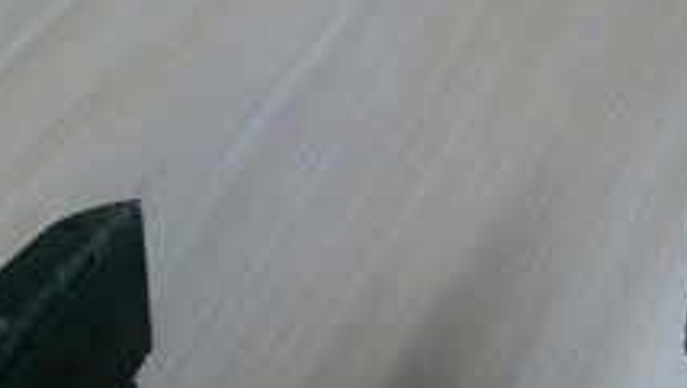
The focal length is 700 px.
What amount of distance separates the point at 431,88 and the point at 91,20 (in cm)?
9.0

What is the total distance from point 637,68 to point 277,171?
0.10m

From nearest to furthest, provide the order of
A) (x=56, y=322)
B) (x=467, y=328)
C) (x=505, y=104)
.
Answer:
1. (x=56, y=322)
2. (x=467, y=328)
3. (x=505, y=104)

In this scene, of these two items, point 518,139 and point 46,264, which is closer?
point 46,264

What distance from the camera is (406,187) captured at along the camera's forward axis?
0.16 meters

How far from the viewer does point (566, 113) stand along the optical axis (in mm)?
173

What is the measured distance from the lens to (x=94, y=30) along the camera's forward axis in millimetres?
181

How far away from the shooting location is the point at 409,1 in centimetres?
18.7

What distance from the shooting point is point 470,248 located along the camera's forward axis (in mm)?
158

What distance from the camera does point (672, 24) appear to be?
7.31 inches

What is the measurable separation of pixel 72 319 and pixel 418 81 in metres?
0.12

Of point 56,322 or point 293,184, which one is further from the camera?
point 293,184

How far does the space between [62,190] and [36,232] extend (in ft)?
0.04

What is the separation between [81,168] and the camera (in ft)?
0.54

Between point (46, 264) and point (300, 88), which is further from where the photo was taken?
point (300, 88)

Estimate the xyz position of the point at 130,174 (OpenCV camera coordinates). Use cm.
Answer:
(-5.0, -0.5, 16.4)

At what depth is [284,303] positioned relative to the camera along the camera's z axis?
153mm

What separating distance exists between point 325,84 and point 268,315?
60mm

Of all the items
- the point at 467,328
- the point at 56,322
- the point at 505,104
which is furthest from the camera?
the point at 505,104

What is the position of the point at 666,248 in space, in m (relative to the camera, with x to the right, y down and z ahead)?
(0.075, 0.013, 0.159)

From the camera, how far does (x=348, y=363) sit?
0.15 meters

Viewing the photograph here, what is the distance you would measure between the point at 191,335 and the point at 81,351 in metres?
0.07

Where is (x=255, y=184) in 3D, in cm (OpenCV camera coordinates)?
(-2.1, -0.2, 16.4)
